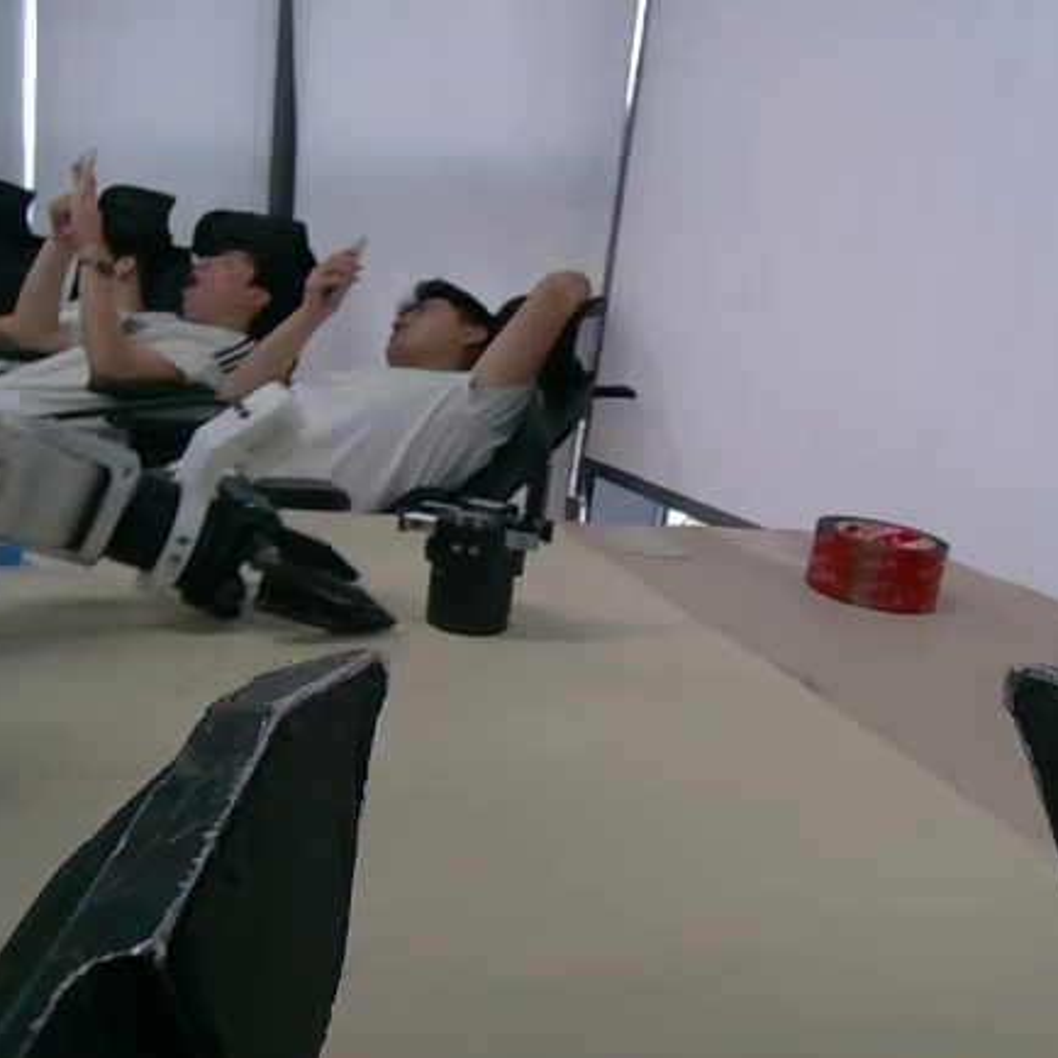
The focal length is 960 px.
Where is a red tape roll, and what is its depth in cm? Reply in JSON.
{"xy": [883, 566], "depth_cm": 71.7}
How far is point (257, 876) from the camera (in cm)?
6.8
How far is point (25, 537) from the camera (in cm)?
44.7
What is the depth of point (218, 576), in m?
0.476
